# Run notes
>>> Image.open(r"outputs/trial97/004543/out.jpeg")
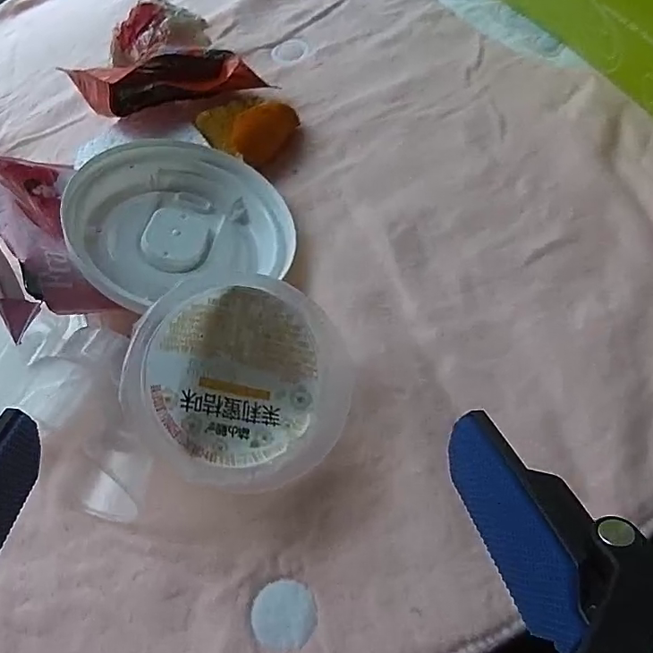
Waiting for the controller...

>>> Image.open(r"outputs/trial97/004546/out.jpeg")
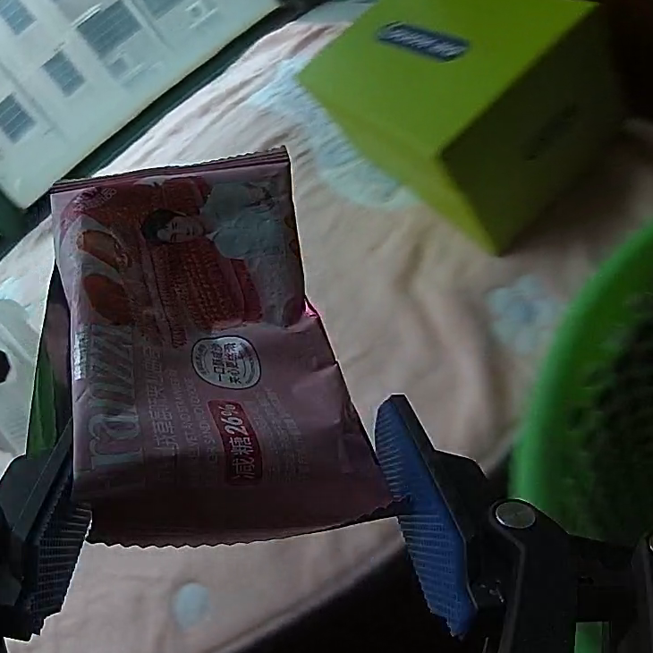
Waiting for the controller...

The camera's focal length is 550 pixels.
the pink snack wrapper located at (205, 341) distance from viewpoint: 4.1 in
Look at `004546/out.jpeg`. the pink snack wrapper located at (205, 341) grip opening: 2.0 in
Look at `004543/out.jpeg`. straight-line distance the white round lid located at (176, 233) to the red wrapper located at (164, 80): 3.6 in
